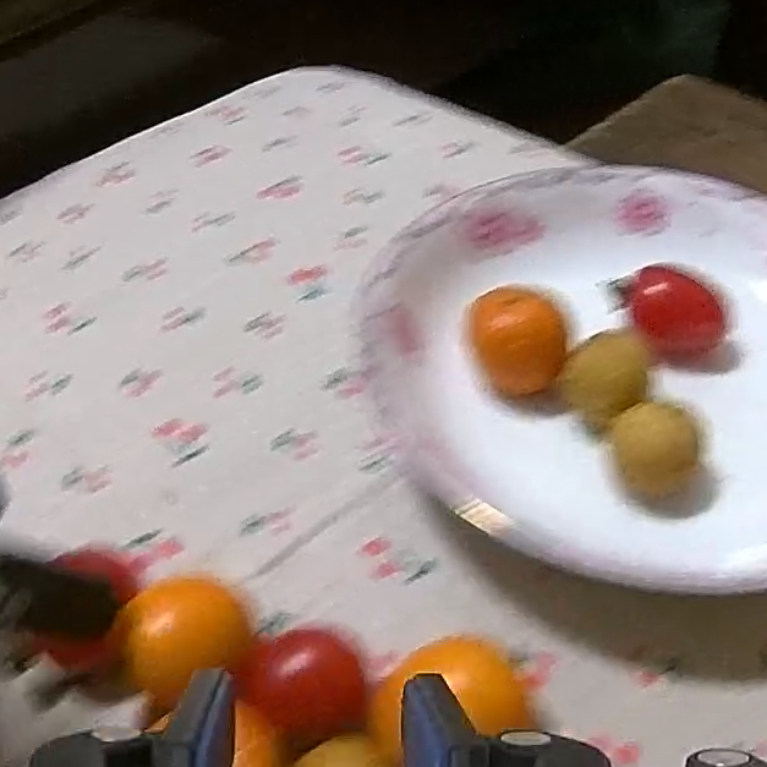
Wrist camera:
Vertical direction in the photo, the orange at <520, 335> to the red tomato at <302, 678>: down.
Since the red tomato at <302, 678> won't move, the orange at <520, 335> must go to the left in the image to meet it.
